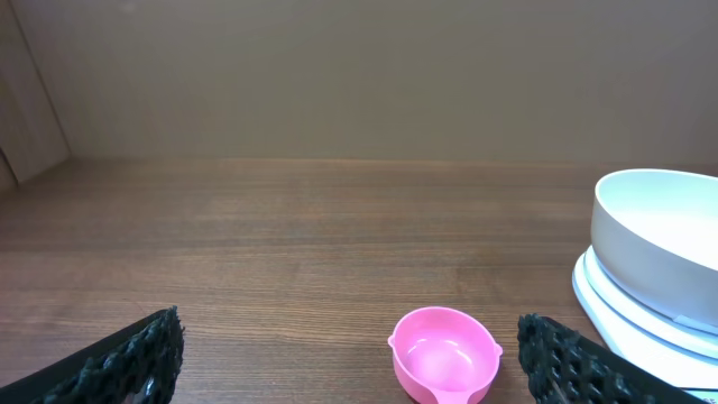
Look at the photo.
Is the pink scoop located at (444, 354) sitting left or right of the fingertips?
right
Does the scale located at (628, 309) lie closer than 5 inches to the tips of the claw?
no
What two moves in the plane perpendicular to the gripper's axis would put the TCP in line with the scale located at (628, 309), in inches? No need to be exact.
right: 8 inches, down: 5 inches
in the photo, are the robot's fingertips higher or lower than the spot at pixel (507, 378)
higher
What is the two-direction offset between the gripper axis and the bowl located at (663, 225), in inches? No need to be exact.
right: 11 inches, down: 4 inches
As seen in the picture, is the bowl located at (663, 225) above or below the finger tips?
above
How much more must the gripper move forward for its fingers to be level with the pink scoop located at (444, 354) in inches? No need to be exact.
about 5 inches
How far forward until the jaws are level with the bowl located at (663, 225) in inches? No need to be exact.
about 9 inches
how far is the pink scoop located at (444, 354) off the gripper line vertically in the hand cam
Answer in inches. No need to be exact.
down: 6 inches
